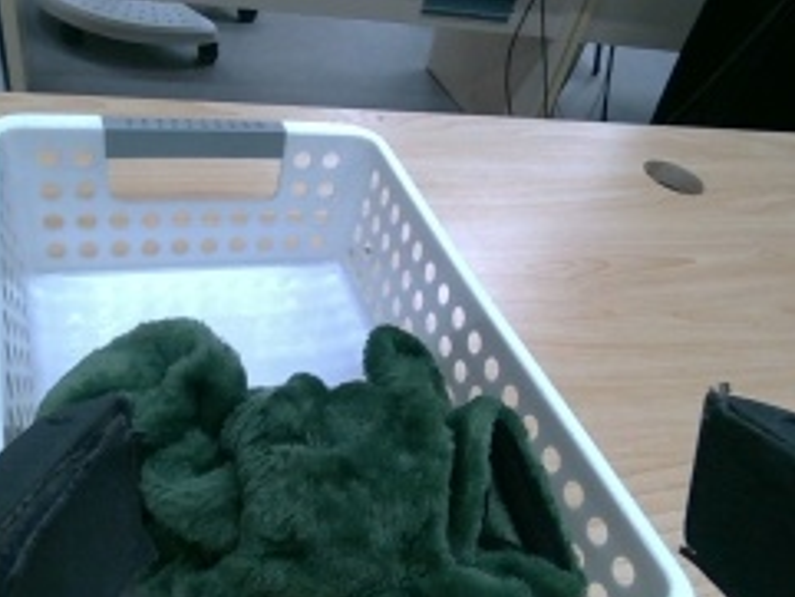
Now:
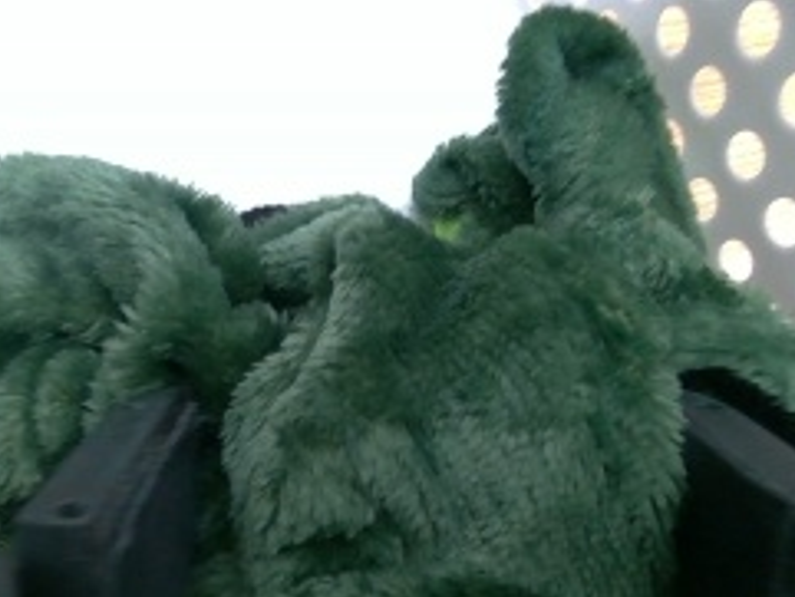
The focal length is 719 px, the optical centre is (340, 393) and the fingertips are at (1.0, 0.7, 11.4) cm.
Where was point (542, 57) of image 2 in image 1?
[384, 341]
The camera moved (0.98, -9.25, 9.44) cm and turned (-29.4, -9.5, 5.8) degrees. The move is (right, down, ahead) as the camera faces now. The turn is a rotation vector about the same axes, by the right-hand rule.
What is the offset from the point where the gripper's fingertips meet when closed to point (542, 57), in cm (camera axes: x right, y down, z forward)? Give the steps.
Match in image 1: (384, 341)
Lens distortion: small
Without the rotation = (384, 341) rotated by (29.4, 9.5, -5.8) degrees = (501, -104)
Shift in y = -104 − 57 = -161 px
Pixels from centre = -104 − 393 = -497 px
Depth = (focal length × move down − pixels from centre × move ahead) / shift = (719 × (-9.25) − (-497) × 9.44) / (-161) = (-6650.75 − (-4691.68)) / (-161) = -1959.07 / (-161) = 12.2 cm
Right of the camera = (x − centre x) × depth / focal length = (542 − 340) × 12.2 / 719 = 3.4 cm
Down from the camera = (y − centre y) × depth / focal length = (57 − 393) × 12.2 / 719 = -5.7 cm
From the fingertips = (right, down, depth) − fingertips = (3.4, -5.7, 12.2) − (1.0, 0.7, 11.4) = (2.4, -6.4, 0.8) cm
If I closed now, would that point be between the fingertips? no
